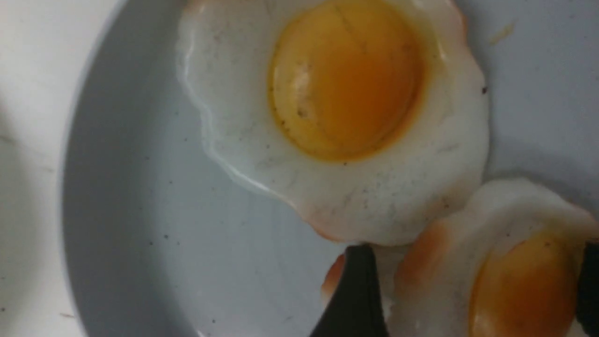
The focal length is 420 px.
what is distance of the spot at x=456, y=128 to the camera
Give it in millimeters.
107 mm
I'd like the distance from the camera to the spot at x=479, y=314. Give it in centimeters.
10.6 cm
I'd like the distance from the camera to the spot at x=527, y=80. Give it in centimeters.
11.3 cm
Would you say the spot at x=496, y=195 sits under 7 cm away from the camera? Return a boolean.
false
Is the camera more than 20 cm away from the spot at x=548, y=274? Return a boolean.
false
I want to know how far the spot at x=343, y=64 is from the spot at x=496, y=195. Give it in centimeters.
5.1 cm
